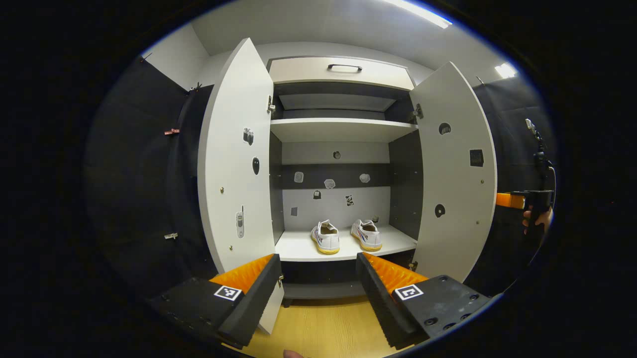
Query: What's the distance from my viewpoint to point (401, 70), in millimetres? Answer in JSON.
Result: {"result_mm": 397}
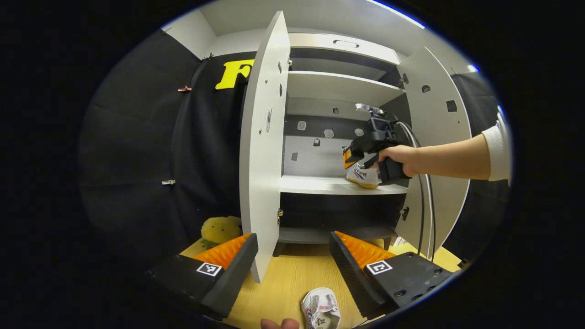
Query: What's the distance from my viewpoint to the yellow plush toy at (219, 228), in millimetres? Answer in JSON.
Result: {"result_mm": 467}
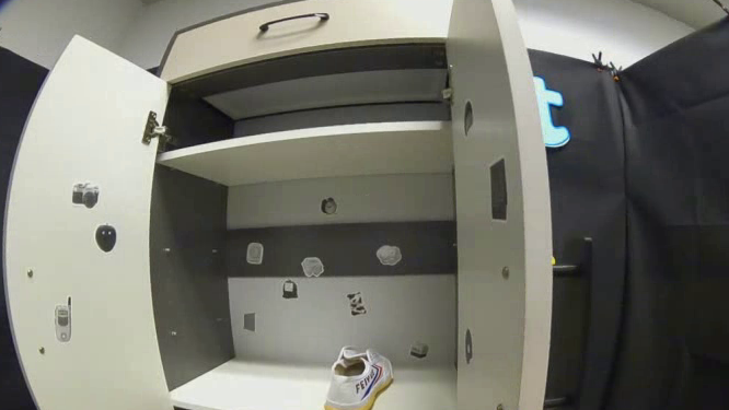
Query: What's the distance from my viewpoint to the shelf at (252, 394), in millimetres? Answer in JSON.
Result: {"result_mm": 489}
